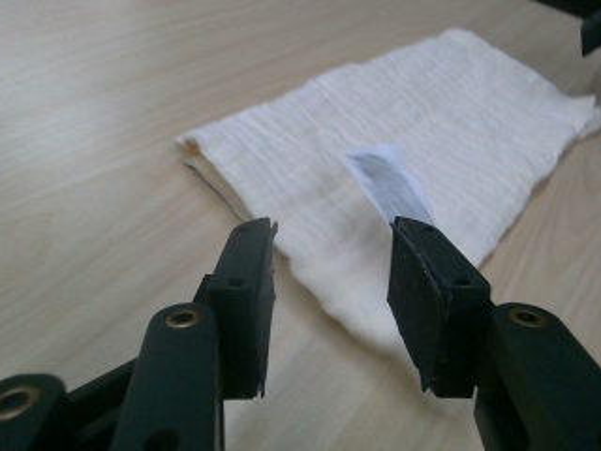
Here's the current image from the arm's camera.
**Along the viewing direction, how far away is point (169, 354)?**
6.1 centimetres

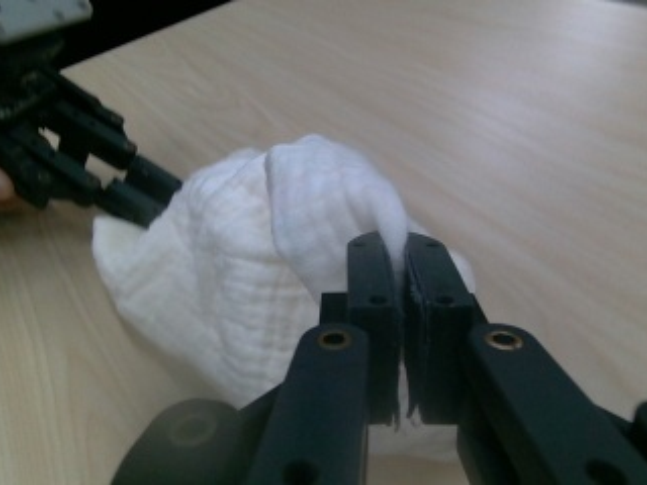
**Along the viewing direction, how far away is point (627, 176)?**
24.8 centimetres

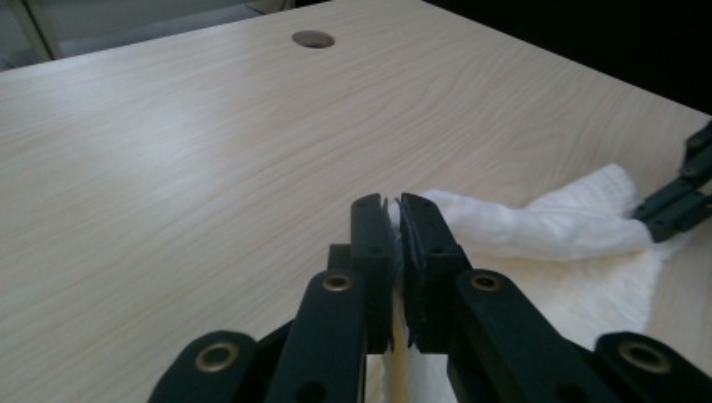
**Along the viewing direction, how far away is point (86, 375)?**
15.4 centimetres

